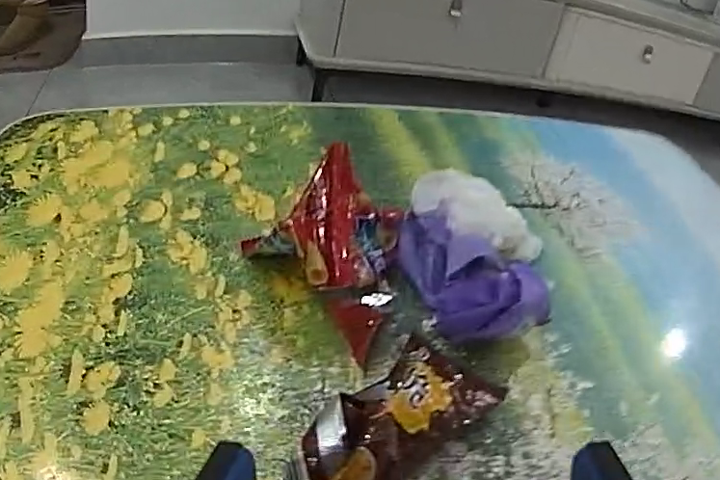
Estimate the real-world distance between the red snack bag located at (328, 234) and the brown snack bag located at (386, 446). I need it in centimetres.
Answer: 9.5 cm.
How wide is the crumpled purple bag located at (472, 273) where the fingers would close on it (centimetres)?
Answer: 4.4 cm.
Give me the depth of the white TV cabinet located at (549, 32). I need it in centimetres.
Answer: 143.2 cm.
